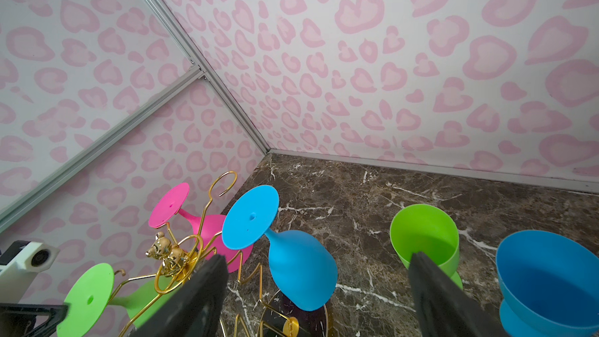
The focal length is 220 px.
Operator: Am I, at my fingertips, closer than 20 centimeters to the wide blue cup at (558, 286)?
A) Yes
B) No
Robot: B
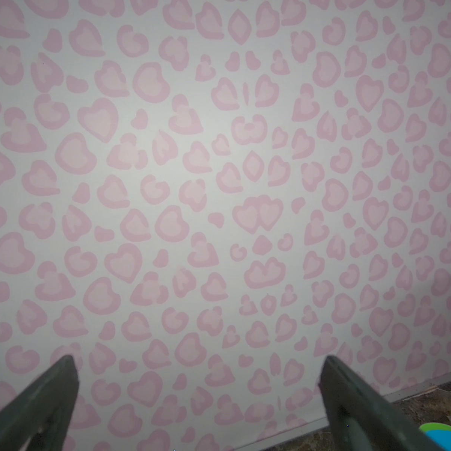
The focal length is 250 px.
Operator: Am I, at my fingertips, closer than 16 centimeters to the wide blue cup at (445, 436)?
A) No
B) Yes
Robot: A
